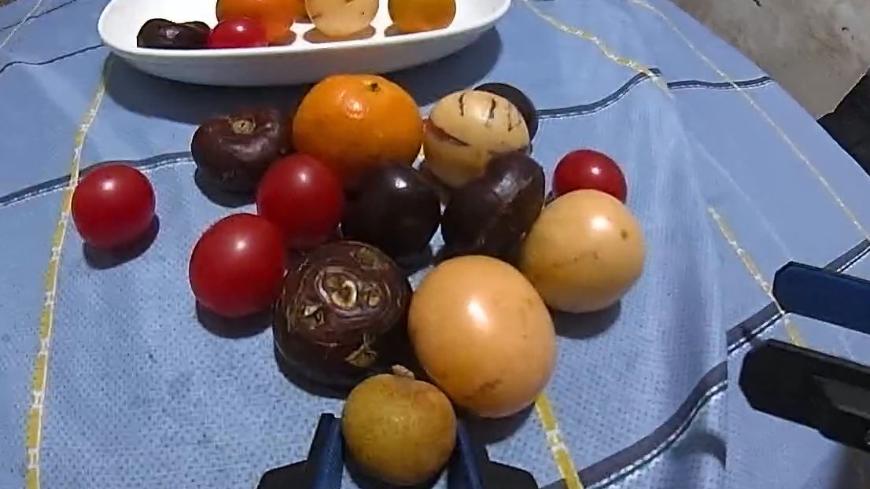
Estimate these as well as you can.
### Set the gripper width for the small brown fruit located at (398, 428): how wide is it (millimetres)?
29 millimetres

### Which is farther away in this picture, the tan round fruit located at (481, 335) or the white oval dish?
It's the white oval dish.

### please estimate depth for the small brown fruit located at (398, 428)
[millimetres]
It's 108 millimetres away.

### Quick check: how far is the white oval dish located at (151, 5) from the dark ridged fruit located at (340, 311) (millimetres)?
They're about 287 millimetres apart.

